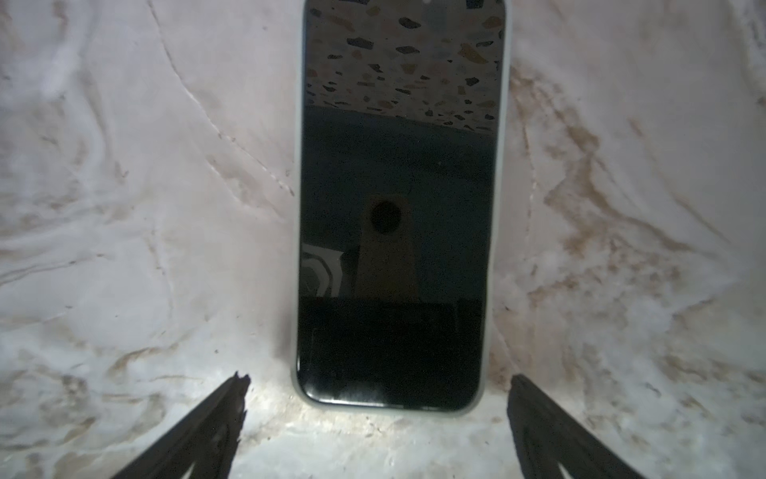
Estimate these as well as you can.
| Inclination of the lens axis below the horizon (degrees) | 86 |
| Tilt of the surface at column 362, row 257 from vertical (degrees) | 89 |
